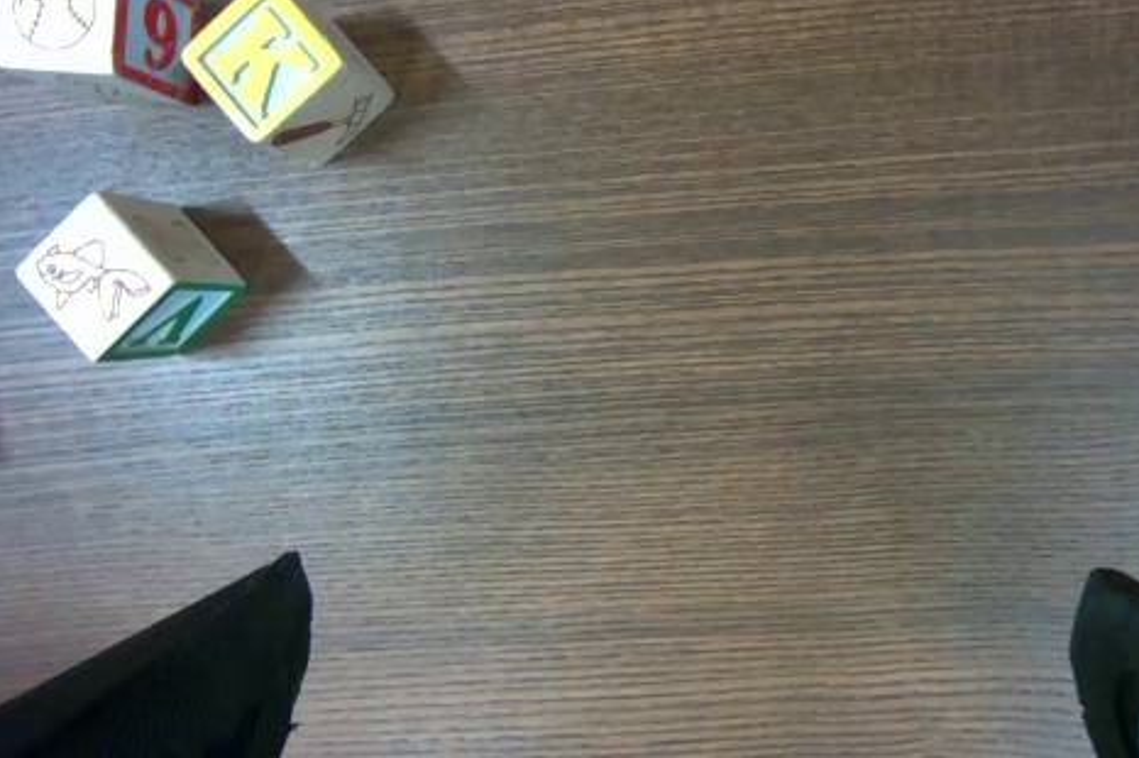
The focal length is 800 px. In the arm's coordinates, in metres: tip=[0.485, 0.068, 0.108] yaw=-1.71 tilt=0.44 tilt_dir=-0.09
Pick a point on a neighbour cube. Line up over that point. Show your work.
Neighbour cube: at (94, 23)
Spot straight below the gripper: (701, 452)
Gap right in the image ≈ -0.147 m
Gap up in the image ≈ 0.106 m
Image right, in the arm's axes = (cos(yaw), sin(yaw)) = (cos(-1.71), sin(-1.71)) = (-0.139, -0.990)
Image up, in the arm's axes = (-sin(yaw), cos(yaw)) = (0.990, -0.139)
Move = gap right · image right + gap up · image up = -0.147 · (-0.139, -0.990) + 0.106 · (0.990, -0.139) = (0.125, 0.131) m
Target = tip + move = (0.485, 0.068) + (0.125, 0.131) = (0.610, 0.199) m
Length of the move = √(0.125² + 0.131²) = 0.181 m
Lined up already (within 0.02 m)? 0.181 ≥ 0.02, so no
